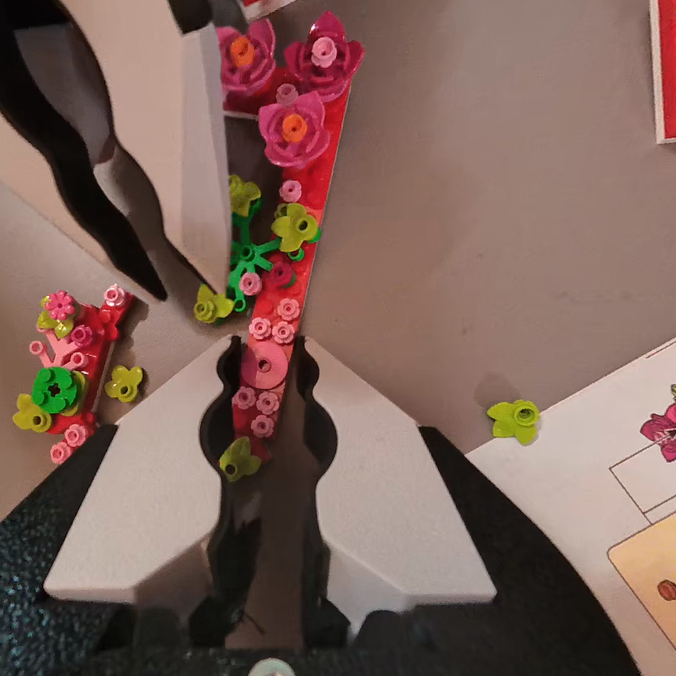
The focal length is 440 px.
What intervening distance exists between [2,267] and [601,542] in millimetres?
232

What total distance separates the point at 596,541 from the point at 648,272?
0.292ft

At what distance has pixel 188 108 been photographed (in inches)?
3.64

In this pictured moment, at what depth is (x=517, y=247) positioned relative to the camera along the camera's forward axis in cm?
16.5

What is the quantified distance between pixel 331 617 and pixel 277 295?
111mm

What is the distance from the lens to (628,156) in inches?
6.78

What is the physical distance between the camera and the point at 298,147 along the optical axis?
0.467 ft

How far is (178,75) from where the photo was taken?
88 mm

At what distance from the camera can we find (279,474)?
14.7cm

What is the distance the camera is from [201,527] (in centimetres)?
6.7

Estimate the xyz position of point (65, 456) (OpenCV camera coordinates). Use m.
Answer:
(-0.093, 0.040, 0.131)

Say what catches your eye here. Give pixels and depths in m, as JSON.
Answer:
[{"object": "long red flower strip", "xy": [296, 225], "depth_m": 0.148}, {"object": "instruction sheet", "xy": [675, 568], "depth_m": 0.145}, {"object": "grey table", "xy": [507, 203], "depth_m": 0.168}]

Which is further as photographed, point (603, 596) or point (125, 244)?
point (603, 596)

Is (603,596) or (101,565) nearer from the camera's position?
(101,565)

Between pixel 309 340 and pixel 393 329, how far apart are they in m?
0.039

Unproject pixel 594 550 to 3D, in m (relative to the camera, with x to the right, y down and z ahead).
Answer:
(0.079, 0.068, 0.147)

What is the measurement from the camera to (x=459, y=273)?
163 mm
